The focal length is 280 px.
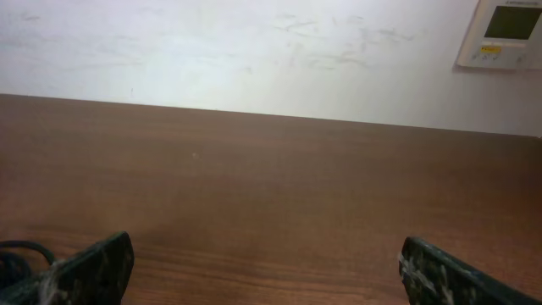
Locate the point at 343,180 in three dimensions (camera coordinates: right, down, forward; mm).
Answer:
(114, 45, 421)

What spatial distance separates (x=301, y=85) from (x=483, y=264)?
1.396 ft

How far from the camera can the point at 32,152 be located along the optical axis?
44.2cm

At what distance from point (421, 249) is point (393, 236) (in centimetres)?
27.5

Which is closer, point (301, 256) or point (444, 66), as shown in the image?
point (301, 256)

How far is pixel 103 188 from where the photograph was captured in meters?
0.37

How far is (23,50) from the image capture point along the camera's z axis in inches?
23.21

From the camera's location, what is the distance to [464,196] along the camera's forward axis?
405 mm

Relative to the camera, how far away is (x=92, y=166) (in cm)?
41.7

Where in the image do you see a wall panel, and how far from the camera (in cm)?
(508, 30), 49.9 cm

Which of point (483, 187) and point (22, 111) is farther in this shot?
point (22, 111)

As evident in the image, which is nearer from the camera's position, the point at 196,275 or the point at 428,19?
the point at 196,275

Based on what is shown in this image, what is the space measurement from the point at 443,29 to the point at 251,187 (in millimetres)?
469

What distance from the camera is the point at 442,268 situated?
0.243 ft

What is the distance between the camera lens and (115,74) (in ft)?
1.98

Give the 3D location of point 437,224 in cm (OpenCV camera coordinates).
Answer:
(21.7, 9.4, 35.2)

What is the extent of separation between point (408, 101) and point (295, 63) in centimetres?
25.8

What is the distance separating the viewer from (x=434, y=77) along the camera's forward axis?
560 millimetres
